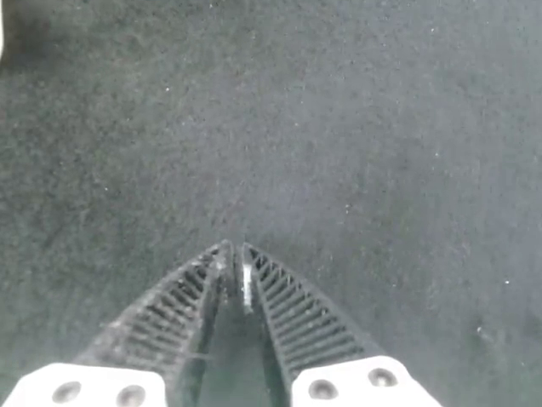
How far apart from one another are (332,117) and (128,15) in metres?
0.10

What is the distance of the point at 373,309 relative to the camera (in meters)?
0.18

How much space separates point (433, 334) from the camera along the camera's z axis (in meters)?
0.19

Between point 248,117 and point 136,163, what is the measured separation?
0.165 ft

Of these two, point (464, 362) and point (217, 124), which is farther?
point (464, 362)

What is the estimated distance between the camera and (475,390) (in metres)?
0.19

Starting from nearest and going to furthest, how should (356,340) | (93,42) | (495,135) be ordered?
(356,340), (93,42), (495,135)

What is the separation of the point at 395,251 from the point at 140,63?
0.14 m

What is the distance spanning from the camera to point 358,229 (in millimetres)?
180

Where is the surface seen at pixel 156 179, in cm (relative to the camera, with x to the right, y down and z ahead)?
(-4.3, -0.9, 14.7)

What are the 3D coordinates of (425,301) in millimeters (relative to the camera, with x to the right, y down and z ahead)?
(75, 47, 189)

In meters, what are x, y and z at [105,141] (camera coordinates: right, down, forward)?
(-0.061, -0.023, 0.141)

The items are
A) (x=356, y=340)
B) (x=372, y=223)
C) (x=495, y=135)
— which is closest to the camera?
(x=356, y=340)

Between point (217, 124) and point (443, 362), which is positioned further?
point (443, 362)

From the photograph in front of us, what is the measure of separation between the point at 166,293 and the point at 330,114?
118 mm

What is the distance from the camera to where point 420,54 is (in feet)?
0.69

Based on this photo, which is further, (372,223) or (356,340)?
(372,223)

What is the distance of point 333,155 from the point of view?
18.0 centimetres

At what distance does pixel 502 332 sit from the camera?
206mm

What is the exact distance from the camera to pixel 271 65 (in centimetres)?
17.3

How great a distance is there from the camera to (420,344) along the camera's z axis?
0.606ft

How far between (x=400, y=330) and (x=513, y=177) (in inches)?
4.65

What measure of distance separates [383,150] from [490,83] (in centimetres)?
9.4
